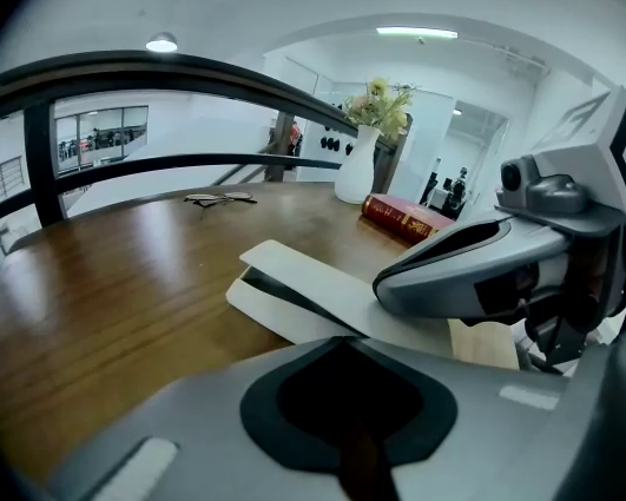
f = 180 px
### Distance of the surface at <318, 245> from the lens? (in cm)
about 24.2 centimetres

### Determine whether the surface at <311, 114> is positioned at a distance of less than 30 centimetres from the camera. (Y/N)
N

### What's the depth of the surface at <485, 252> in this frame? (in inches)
about 2.3 inches

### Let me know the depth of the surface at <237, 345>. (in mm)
about 109 millimetres

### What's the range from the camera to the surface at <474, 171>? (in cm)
about 339.9 centimetres

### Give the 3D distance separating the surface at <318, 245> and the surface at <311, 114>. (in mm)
about 553 millimetres

